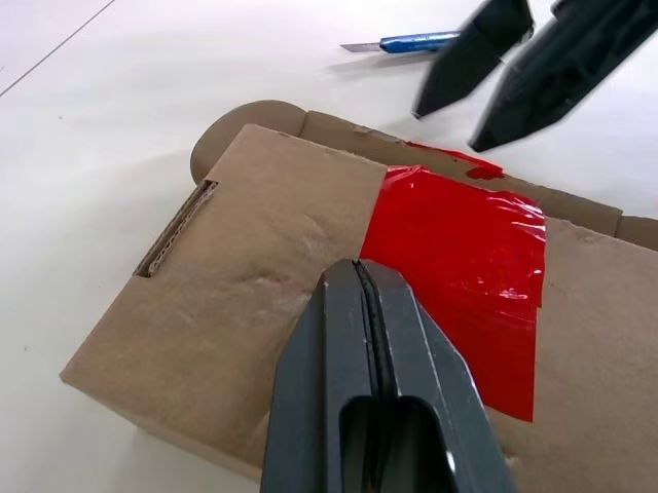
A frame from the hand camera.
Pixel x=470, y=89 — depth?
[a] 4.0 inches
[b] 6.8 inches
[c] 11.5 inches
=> [b] 6.8 inches
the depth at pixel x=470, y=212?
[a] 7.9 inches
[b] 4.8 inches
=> [b] 4.8 inches
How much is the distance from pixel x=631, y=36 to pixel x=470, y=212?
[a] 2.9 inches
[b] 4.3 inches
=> [a] 2.9 inches
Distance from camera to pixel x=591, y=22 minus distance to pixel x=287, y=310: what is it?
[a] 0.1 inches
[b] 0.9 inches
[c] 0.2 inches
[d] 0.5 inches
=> [b] 0.9 inches
